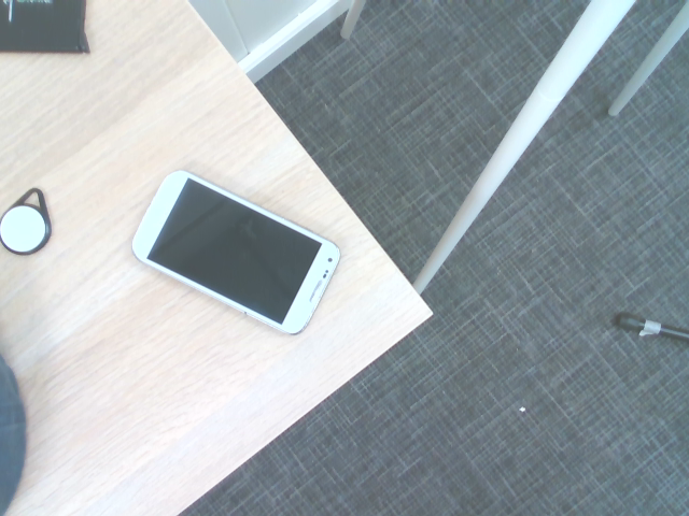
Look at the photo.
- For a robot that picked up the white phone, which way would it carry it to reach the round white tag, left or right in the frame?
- left
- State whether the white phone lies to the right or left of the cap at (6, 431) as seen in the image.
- right
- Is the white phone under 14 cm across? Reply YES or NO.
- YES
